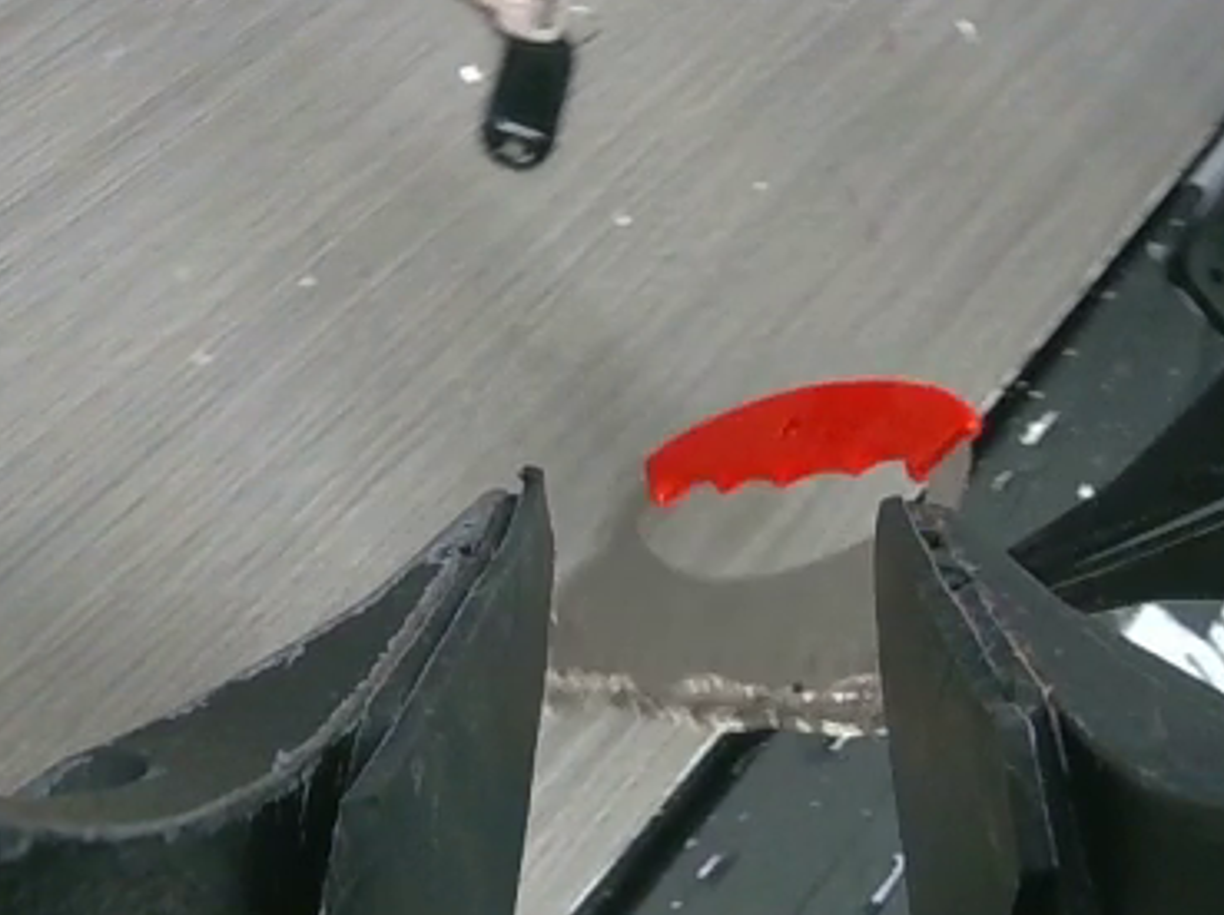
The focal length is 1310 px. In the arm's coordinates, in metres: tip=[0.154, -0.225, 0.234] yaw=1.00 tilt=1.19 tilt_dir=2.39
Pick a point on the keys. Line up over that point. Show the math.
Keys: at (532, 101)
Where the gripper would land: (385, 629)
Error right in the image ≈ 0.032 m
Error up in the image ≈ 0.155 m
Image right, in the arm's axes = (cos(yaw), sin(yaw)) = (cos(1.00), sin(1.00)) = (0.540, 0.841)
Image up, in the arm's axes = (-sin(yaw), cos(yaw)) = (-0.841, 0.540)
Move = error right · image right + error up · image up = 0.032 · (0.540, 0.841) + 0.155 · (-0.841, 0.540) = (-0.113, 0.111) m
Goal = tip + move = (0.154, -0.225) + (-0.113, 0.111) = (0.041, -0.114) m
Length of the move = √((-0.113)² + 0.111²) = 0.158 m
Already lined up (within 0.02 m)? 0.158 ≥ 0.02, so no
